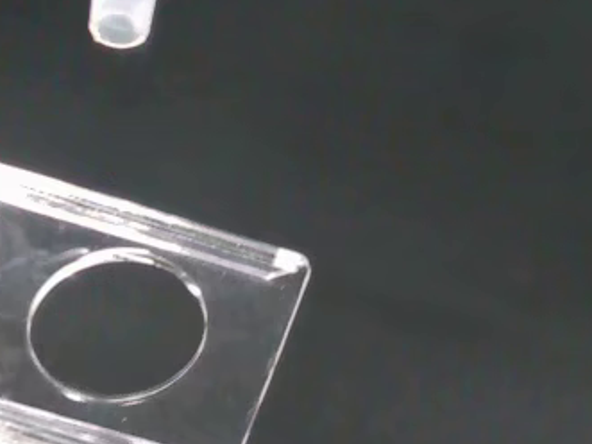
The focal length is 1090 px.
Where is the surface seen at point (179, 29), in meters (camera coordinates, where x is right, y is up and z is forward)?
(-0.073, 0.122, 0.703)

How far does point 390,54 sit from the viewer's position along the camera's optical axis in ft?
2.279

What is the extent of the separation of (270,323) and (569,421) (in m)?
0.270

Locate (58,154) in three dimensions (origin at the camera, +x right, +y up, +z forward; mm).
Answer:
(-133, 38, 637)

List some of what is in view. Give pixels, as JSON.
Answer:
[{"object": "clear acrylic tube rack", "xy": [101, 328]}]

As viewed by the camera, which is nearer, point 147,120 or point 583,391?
point 583,391

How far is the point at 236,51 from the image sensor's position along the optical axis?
0.693m

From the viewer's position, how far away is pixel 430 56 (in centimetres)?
69.5

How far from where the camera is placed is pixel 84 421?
29.9cm

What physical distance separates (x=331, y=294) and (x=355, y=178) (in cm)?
8.2

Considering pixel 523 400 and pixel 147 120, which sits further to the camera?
pixel 147 120

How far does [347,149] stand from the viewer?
64.4cm

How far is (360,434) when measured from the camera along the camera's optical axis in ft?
1.750

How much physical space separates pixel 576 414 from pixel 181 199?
245 mm

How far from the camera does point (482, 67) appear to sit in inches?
27.18

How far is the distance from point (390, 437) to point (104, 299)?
0.162 meters

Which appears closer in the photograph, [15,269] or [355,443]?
[15,269]

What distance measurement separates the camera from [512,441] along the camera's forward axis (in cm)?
53.1
